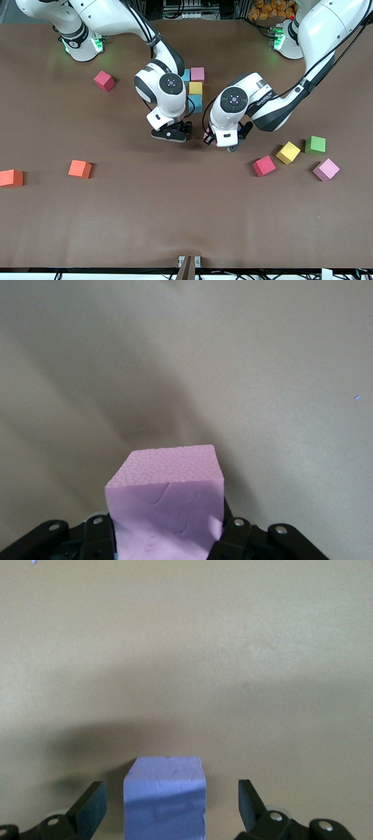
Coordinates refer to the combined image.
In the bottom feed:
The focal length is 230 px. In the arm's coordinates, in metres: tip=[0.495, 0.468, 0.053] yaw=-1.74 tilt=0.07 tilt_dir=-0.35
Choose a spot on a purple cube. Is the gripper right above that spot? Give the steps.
Purple cube: at (164, 799)
Going straight down, the gripper lands at: (172, 783)
Error right in the picture ≈ -0.007 m
Error up in the picture ≈ -0.009 m
Picture right, in the arm's axes = (cos(yaw), sin(yaw)) = (cos(-1.74), sin(-1.74)) = (-0.168, -0.986)
Picture up, in the arm's axes = (-sin(yaw), cos(yaw)) = (0.986, -0.168)
Move = error right * picture right + error up * picture up = -0.007 * (-0.168, -0.986) + (-0.009) * (0.986, -0.168) = (-0.008, 0.008) m
Target = tip + move = (0.495, 0.468) + (-0.008, 0.008) = (0.487, 0.476) m
Length of the move = sqrt((-0.008)^2 + 0.008^2) = 0.011 m
Lined up (within 0.02 m)? 0.011 < 0.02, so yes
